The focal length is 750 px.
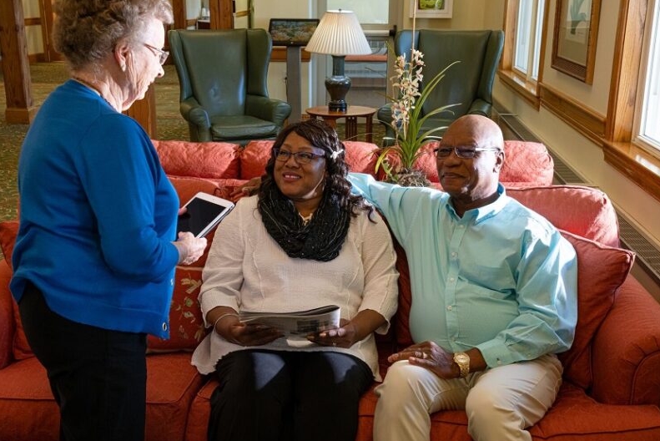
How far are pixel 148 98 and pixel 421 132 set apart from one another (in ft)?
6.72

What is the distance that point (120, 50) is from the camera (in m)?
1.50

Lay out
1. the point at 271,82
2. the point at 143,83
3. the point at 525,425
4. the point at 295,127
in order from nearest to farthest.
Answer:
the point at 143,83 < the point at 525,425 < the point at 295,127 < the point at 271,82

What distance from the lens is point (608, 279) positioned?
6.96ft

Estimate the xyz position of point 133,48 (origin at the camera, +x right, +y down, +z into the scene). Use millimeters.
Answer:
(-400, -348, 1510)

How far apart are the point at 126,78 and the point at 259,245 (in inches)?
32.2

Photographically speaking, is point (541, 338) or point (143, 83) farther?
point (541, 338)

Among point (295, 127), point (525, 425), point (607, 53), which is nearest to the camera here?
point (525, 425)

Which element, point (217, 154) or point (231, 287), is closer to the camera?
point (231, 287)

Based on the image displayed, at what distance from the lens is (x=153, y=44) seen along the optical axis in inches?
60.6

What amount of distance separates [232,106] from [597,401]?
4624 mm

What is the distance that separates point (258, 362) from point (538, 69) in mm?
4005

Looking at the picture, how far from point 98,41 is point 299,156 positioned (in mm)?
870

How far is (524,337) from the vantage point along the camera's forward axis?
2011 mm

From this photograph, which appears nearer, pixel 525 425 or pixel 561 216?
pixel 525 425

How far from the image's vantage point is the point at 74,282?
4.82 feet

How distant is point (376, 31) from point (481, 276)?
6.87 metres

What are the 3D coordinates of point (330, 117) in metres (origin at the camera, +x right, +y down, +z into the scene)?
(0.00, -0.77, 5.58)

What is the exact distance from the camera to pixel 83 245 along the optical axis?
147 centimetres

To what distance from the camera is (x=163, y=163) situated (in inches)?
115

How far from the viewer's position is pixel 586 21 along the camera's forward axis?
4.08m

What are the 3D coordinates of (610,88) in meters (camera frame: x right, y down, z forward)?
(1.30, -0.61, 3.49)

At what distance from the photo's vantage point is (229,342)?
2.12 metres
